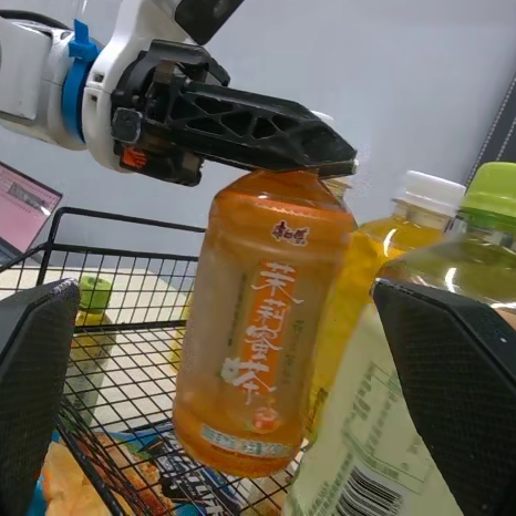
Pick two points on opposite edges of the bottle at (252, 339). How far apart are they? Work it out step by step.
True span ≈ 12.3 cm
Edge pixels: (221, 470), (293, 172)
Span in pixels = √((293 - 221)² + (470 - 172)²) = 307 px
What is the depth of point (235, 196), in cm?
16.2
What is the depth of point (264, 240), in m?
0.157
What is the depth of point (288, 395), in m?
0.172
